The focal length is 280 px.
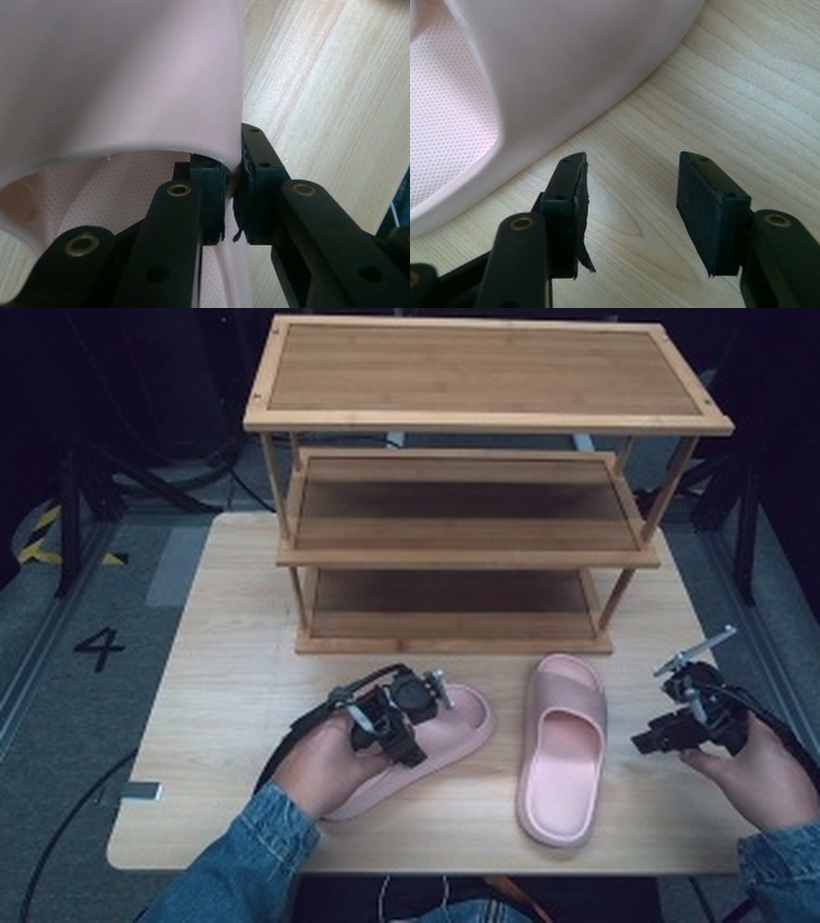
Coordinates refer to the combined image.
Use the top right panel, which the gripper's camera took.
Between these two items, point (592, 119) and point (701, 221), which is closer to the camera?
point (701, 221)

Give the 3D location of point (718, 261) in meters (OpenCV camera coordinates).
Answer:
(0.028, 0.030, 0.077)

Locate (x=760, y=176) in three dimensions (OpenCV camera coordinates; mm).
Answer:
(78, 12, 150)

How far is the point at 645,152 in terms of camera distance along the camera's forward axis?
15.6 centimetres

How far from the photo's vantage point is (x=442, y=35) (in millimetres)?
137

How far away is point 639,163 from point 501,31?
0.10m

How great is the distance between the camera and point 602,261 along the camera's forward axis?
0.516ft

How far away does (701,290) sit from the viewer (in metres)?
0.15

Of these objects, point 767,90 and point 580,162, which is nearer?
point 580,162

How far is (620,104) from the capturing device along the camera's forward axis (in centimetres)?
15.8

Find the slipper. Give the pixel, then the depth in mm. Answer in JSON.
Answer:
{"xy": [551, 58], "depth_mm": 104}

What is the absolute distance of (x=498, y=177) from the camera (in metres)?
0.15

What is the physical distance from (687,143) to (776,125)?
4.8 cm

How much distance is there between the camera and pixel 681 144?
0.15m

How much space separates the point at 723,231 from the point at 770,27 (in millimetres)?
130

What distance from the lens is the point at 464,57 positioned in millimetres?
139

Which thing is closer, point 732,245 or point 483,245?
point 732,245

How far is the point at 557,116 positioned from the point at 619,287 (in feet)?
0.33
